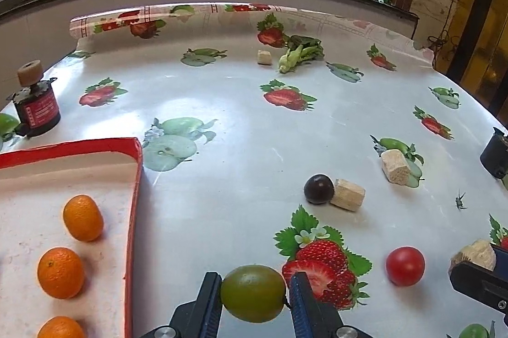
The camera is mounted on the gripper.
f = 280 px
Operator: When the red cherry tomato at pixel (405,263) is spotted after the dark plum-coloured fruit at pixel (318,189) during a straight side-to-side glance across the photo, toward which side, left or right, is the glance moving?
Robot: right
Operator: Which side edge of the image does the red cherry tomato at pixel (405,263) fail to be nearer to than the dark plum-coloured fruit at pixel (318,189), right or left?
Robot: left
Operator: Of left or right, which half of the picture contains the part of the red-rimmed tray at pixel (28,197)?
Robot: left
